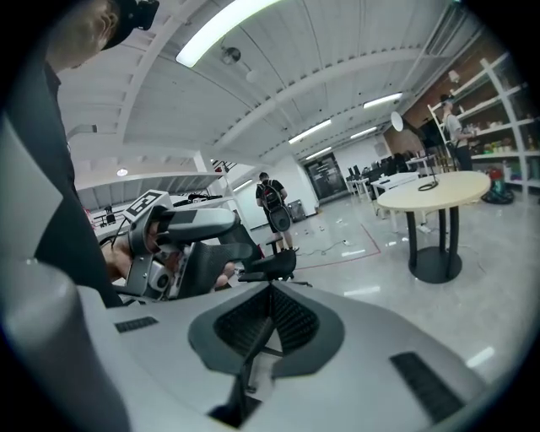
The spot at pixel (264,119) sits 2.36m from the camera.
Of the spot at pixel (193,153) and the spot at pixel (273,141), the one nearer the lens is the spot at pixel (193,153).
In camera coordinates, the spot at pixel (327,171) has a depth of 5.00m.
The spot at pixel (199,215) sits 0.13m from the camera.
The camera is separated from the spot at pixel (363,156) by 4.36m.
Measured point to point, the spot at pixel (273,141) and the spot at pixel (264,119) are 1.22m apart.
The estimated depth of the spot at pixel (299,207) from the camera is 5.19m.
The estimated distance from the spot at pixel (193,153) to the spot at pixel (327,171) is 4.92m.
